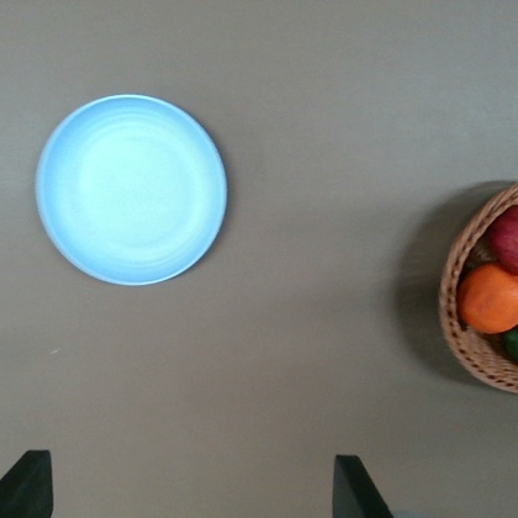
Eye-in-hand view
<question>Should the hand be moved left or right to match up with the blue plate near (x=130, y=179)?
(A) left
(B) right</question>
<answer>A</answer>
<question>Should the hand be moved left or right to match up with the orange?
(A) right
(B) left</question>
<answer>A</answer>
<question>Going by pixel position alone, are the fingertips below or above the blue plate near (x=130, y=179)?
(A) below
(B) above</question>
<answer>A</answer>
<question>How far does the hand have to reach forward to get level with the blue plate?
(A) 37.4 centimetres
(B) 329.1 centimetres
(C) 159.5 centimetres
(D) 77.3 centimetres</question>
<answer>A</answer>
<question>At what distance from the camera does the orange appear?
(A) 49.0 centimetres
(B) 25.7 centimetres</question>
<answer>A</answer>
